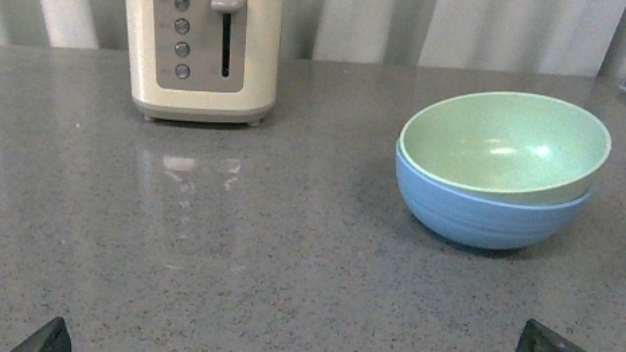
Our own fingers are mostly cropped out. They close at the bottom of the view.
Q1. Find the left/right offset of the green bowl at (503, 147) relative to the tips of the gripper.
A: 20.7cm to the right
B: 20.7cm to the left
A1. A

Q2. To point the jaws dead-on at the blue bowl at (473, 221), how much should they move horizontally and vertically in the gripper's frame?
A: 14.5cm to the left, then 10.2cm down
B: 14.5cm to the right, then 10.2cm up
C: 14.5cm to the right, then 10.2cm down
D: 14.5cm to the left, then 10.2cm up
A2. C

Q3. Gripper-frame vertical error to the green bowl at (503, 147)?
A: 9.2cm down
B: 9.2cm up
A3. A

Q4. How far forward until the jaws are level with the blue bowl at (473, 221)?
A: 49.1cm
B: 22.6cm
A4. B

